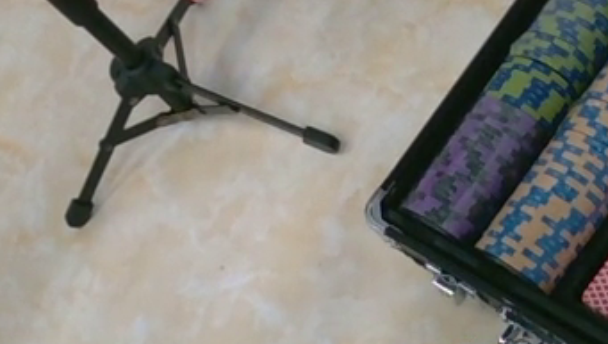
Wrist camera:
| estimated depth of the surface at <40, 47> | 64 cm. |
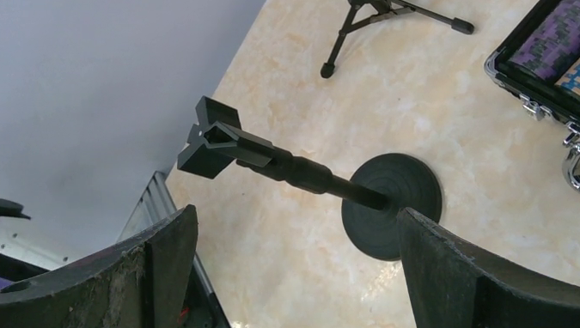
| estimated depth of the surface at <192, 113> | 79 cm. |
